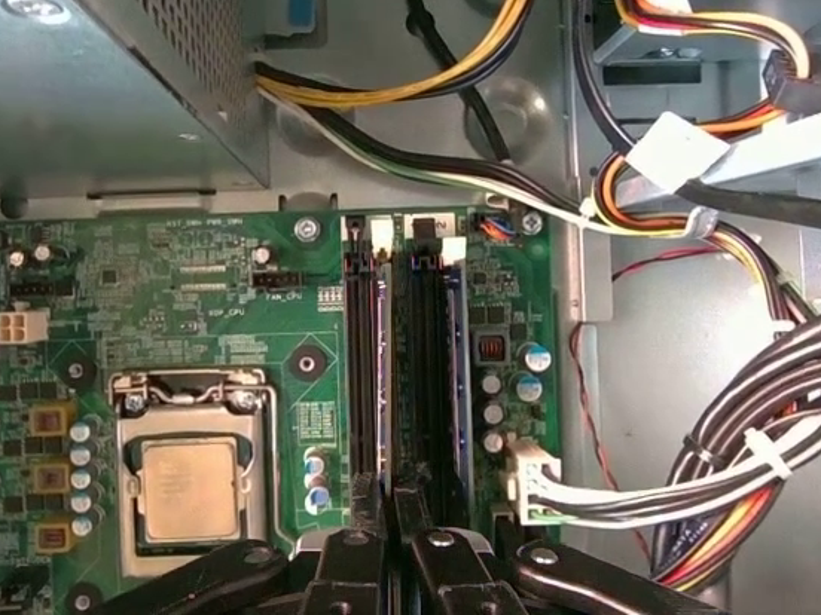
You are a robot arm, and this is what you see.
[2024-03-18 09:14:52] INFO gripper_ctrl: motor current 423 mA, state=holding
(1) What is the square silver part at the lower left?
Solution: A processor in its socket
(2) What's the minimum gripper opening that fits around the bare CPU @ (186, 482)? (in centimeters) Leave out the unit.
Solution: 3.1
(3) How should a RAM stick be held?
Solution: By its edges, avoiding the contacts
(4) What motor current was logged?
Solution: 423 mA
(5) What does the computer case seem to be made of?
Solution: Sheet metal
